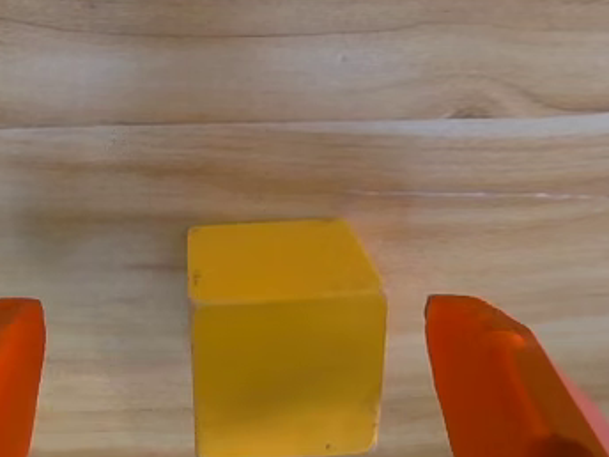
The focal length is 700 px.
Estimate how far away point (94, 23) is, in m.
0.146
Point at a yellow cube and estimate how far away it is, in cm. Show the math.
Position in the image: (282, 337)
Endpoints: (192, 344), (385, 335)
Size in the image = sqrt((385 - 192)^2 + (344 - 335)^2) = 193 px
Actual size ≈ 3.7 cm
Distance = focal length * actual size / size in the image = 700 * 3.7 / 193 = 13.4 cm
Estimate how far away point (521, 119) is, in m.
0.158
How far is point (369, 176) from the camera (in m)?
0.163
